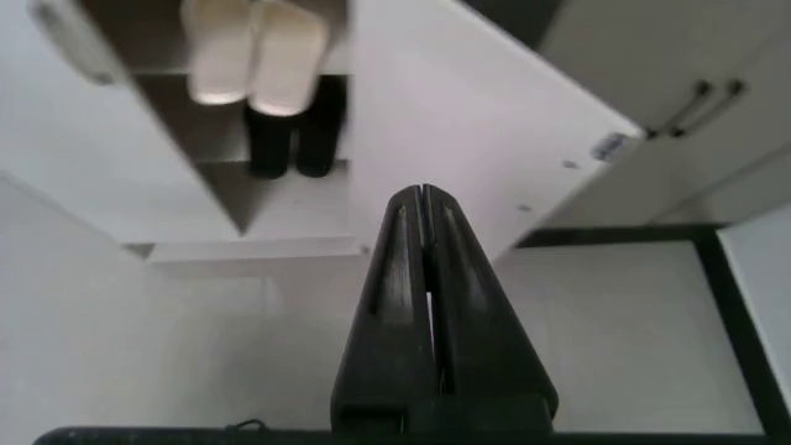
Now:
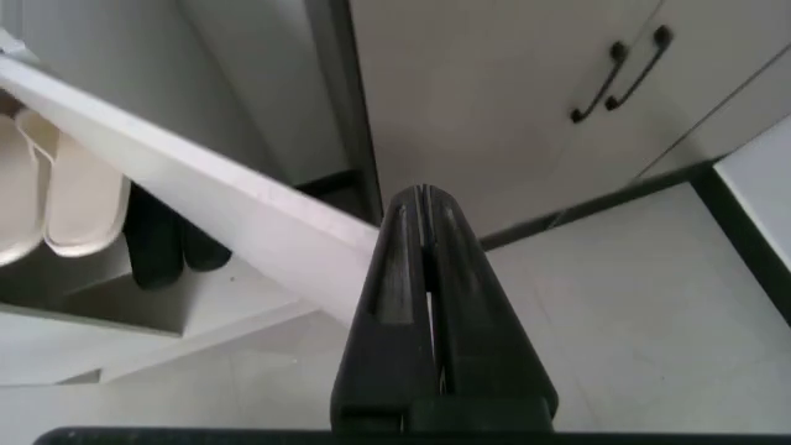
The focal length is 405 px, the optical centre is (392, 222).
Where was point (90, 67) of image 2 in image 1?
out of view
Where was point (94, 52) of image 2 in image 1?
out of view
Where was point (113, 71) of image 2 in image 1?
out of view
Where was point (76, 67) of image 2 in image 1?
out of view
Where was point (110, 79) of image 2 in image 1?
out of view
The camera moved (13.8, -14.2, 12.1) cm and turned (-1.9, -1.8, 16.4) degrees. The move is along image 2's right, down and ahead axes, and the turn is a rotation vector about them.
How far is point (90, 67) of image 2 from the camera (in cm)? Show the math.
Match in image 1: out of view, so can't triangulate
Depth by eye: about 28.3 cm
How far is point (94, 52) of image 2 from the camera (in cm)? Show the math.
Match in image 1: out of view, so can't triangulate
Depth by eye: about 29.4 cm
